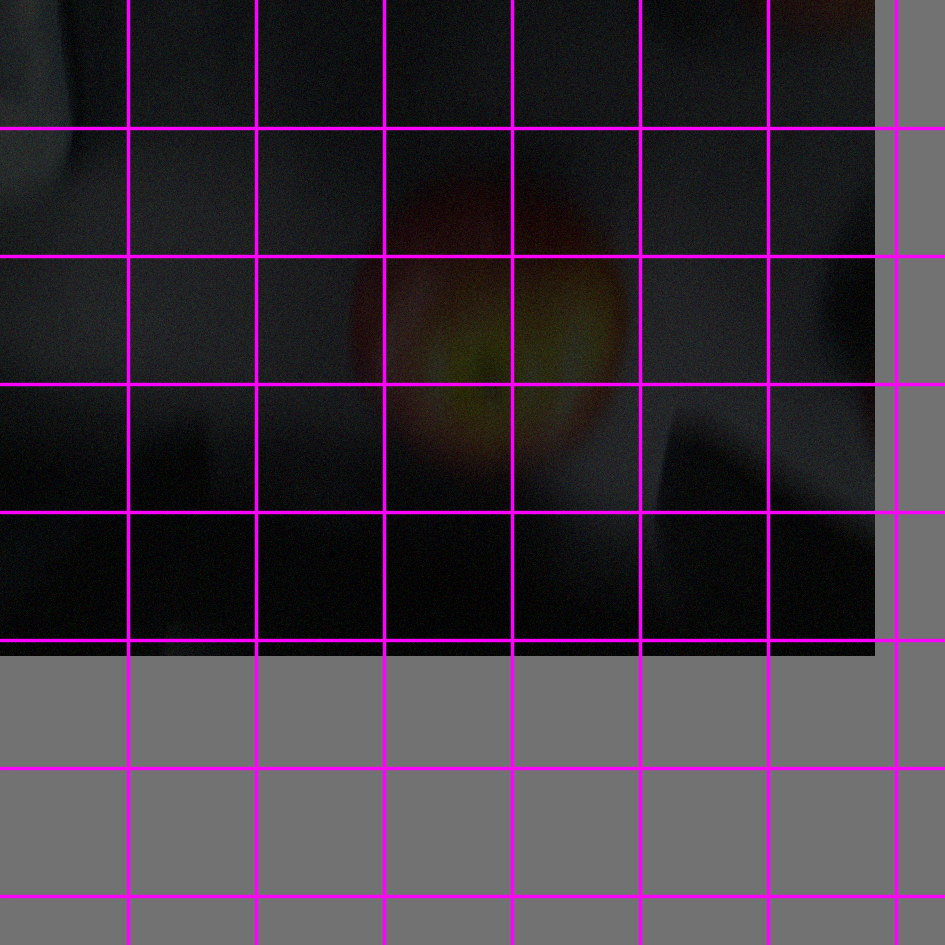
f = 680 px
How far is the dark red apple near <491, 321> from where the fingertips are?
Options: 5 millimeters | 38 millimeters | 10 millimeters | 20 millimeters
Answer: 38 millimeters
